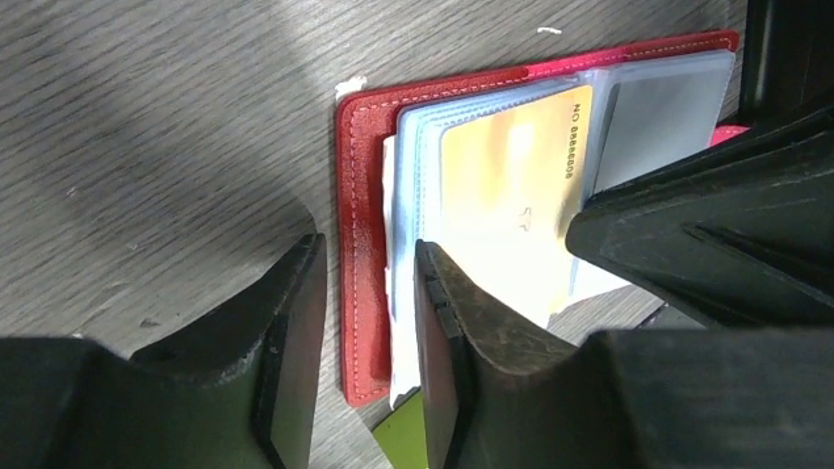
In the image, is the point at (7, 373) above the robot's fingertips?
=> No
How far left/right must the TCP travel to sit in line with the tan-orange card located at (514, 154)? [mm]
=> Right by 42mm
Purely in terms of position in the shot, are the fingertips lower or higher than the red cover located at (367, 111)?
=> Lower
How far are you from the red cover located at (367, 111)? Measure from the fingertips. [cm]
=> About 3.6cm
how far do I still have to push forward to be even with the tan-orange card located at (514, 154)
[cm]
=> About 2.7cm
